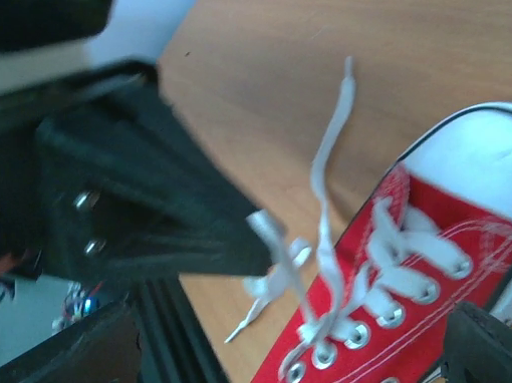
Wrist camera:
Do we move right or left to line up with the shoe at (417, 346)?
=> Right, judging by the image.
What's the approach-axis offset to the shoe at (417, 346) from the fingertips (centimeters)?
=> 3.8 centimeters from the fingertips.
